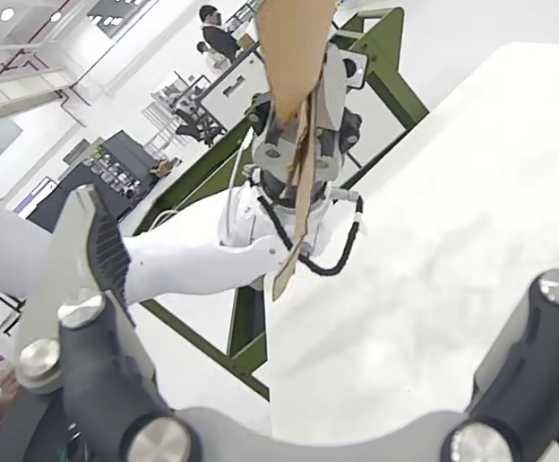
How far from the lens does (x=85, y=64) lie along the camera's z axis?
6308 mm

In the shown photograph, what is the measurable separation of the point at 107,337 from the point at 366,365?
41.7 cm

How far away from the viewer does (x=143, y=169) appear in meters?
5.201

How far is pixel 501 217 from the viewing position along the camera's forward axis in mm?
432

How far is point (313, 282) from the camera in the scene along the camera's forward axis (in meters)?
0.654

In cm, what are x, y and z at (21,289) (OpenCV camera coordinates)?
(-30.6, 6.7, 55.7)

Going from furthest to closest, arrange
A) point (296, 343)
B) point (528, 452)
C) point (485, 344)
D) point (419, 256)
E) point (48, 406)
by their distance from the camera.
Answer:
point (296, 343)
point (419, 256)
point (485, 344)
point (48, 406)
point (528, 452)

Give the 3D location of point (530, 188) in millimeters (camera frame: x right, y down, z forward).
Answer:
(257, -39, 421)

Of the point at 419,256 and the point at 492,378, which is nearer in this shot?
the point at 492,378

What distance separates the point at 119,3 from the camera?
611.7 cm

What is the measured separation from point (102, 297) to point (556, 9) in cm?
265.6

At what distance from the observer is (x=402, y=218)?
579 mm

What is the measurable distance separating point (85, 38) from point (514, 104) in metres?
7.032

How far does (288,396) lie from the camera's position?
1.755ft

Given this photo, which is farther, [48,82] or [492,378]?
[48,82]

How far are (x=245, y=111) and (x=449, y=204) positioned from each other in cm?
146.9

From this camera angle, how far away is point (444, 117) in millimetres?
660

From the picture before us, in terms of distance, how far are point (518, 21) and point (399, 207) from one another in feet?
7.553

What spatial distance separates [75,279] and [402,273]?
0.451m

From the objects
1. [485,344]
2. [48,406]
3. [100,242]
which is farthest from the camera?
[485,344]

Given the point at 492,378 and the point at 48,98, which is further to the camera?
the point at 48,98

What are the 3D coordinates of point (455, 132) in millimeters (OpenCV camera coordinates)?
(254, -142, 606)

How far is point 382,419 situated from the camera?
407 mm
